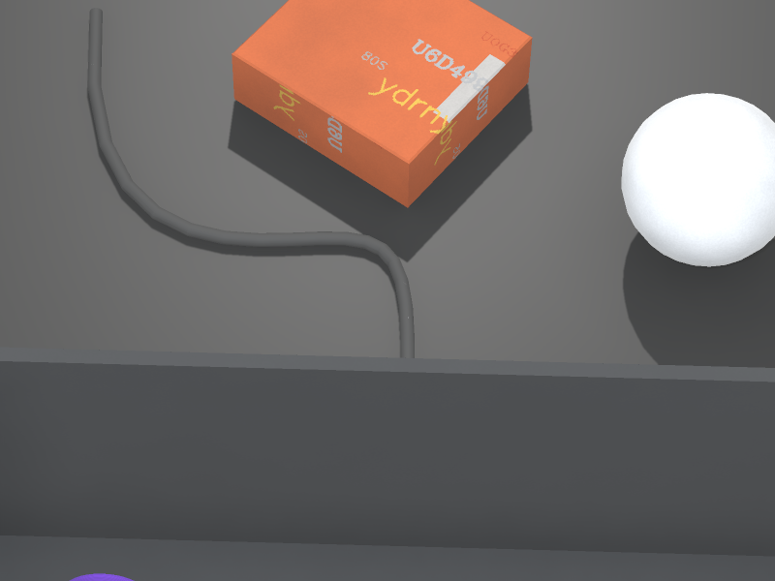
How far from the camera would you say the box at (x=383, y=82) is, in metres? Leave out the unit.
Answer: 1.046
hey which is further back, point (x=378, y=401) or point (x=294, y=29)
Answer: point (x=294, y=29)
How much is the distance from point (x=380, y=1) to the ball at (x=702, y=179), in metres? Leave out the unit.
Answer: 0.166
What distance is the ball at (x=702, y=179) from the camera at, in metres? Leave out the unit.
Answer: 0.984
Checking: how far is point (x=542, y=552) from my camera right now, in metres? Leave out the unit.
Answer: 0.958
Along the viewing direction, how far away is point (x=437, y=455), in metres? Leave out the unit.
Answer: 0.905
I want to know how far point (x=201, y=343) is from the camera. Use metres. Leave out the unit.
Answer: 1.011
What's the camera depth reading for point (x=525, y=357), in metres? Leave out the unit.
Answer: 1.009
